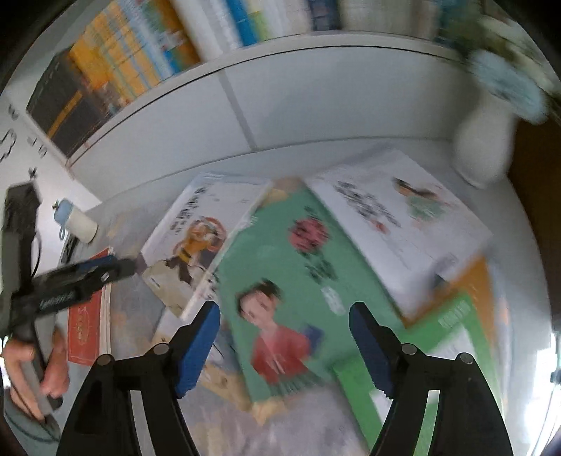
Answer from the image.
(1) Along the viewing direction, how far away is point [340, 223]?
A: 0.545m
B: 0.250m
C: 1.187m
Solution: B: 0.250m
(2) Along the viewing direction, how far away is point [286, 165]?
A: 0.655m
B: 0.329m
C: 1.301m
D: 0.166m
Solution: B: 0.329m
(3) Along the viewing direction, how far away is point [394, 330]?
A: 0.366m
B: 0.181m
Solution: B: 0.181m
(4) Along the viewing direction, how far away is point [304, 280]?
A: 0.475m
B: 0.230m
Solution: B: 0.230m
